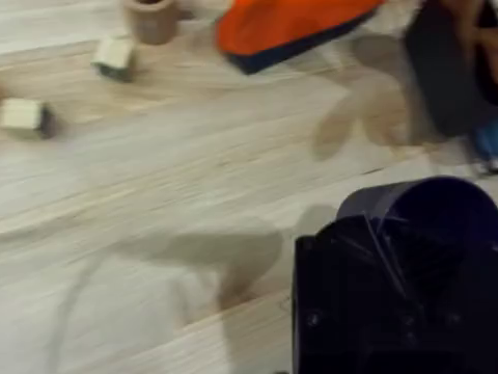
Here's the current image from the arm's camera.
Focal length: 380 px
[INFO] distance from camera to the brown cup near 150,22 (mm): 393
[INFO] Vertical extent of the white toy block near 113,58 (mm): 32
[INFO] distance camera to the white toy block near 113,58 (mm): 384
